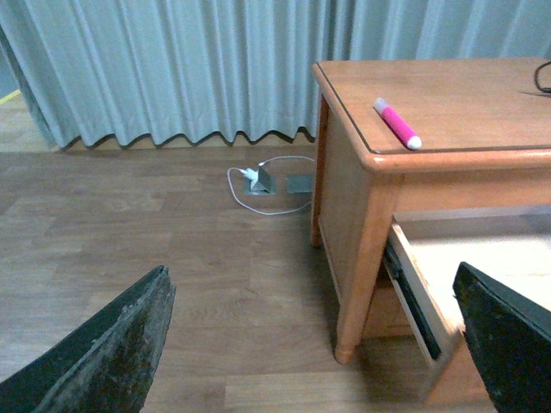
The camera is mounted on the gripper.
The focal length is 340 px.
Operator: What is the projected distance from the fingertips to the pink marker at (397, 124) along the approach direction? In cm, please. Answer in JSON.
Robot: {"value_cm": 33.7}
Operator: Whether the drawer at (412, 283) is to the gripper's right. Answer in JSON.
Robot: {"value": true}
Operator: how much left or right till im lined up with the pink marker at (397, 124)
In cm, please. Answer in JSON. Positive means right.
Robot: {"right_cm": 14.0}
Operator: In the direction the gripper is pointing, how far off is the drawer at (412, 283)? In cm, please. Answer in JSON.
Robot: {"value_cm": 24.1}
